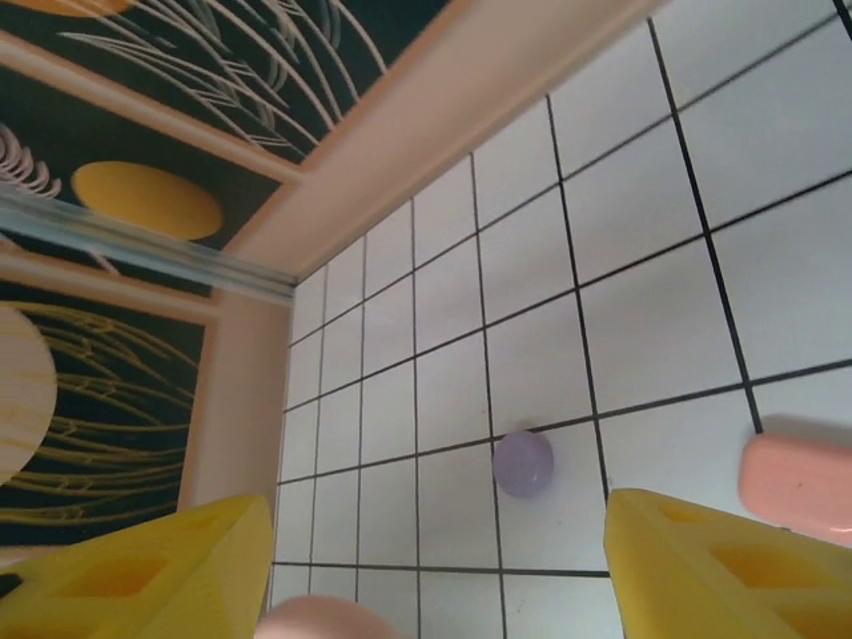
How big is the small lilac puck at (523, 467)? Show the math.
Physical size ≈ 5.0 cm
Opposite edges: (523, 429), (523, 498)
Size in pixels = 498 - 429 = 69 px
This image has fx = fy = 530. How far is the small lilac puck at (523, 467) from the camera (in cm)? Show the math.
Distance from the camera = focal length × physical size / size in pixels = 530 × 5.0 / 69 = 38.4 cm
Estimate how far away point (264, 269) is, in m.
0.85
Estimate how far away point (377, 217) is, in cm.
68.3
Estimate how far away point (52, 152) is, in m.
0.60
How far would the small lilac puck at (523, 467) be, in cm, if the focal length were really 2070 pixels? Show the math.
Distance from the camera = focal length × physical size / size in pixels = 2070 × 5.0 / 69 = 150.0 cm
